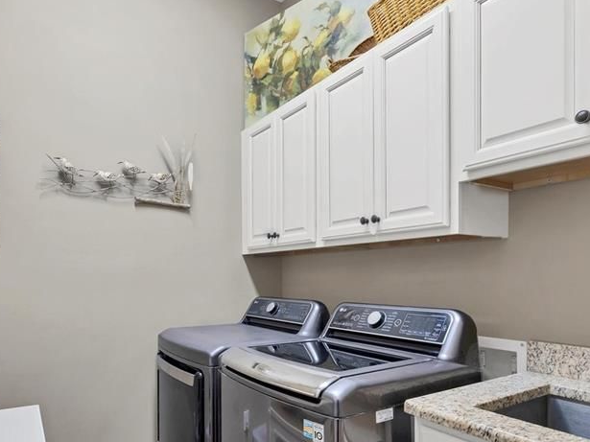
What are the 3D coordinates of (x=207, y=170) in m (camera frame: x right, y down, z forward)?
(-0.53, -0.30, 2.58)

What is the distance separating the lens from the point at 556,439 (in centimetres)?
87

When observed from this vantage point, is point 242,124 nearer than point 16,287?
No

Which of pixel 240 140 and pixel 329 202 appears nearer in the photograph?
pixel 329 202

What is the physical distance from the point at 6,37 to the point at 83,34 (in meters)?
0.36

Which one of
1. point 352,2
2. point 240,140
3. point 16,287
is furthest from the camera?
point 240,140

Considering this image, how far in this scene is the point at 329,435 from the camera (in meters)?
1.13

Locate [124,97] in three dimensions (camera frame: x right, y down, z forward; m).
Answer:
(-0.93, -0.66, 2.32)

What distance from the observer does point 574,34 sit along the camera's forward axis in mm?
1197

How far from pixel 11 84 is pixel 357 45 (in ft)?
5.41

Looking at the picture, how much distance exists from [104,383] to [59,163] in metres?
1.13

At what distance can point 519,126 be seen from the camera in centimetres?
130

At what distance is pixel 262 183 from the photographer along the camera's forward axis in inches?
96.5

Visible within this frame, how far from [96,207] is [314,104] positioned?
3.96ft

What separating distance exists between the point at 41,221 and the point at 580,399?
221cm

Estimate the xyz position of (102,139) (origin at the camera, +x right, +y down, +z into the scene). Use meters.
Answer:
(-1.01, -0.42, 2.22)

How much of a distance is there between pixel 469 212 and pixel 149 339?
67.1 inches

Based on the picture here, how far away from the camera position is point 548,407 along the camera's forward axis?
132 cm

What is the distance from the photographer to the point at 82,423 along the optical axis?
2.01 m

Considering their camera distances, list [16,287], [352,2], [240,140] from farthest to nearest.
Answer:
[240,140]
[352,2]
[16,287]

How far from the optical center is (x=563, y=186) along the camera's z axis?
4.96ft

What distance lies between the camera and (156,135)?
240 cm
